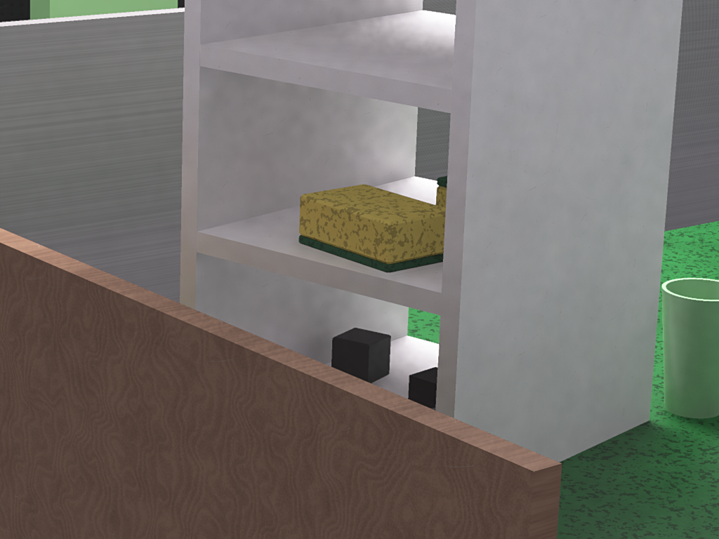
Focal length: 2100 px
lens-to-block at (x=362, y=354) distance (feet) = 5
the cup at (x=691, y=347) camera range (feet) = 5
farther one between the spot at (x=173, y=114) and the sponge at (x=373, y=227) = spot at (x=173, y=114)
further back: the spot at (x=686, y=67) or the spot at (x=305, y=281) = spot at (x=686, y=67)
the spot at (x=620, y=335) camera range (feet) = 5
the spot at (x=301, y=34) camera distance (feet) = 5
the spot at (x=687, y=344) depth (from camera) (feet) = 5
